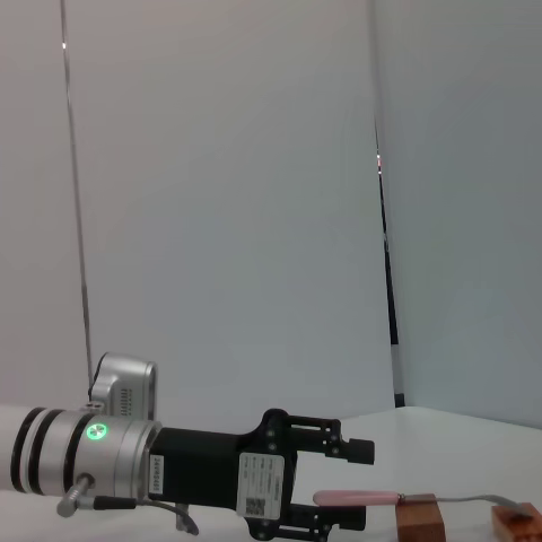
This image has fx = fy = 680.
The small white label near [260, 469] is roughly 0.03 m across.
Measured end to end, the small white label near [260, 469] is approximately 0.04 m.
